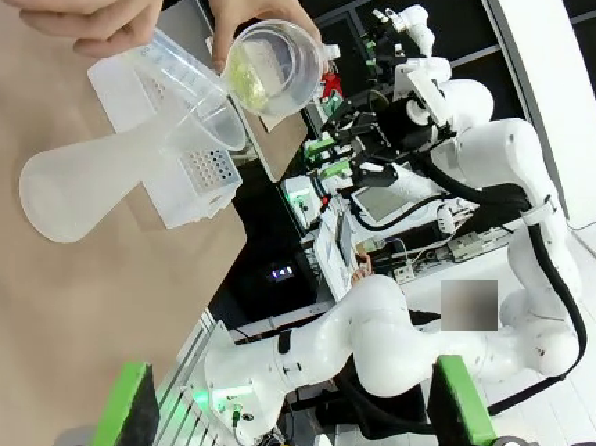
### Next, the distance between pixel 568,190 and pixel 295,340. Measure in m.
About 4.68 meters.

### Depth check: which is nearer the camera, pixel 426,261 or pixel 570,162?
Pixel 570,162.

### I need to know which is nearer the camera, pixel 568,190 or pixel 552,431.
Pixel 552,431.

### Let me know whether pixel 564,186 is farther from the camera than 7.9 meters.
No.

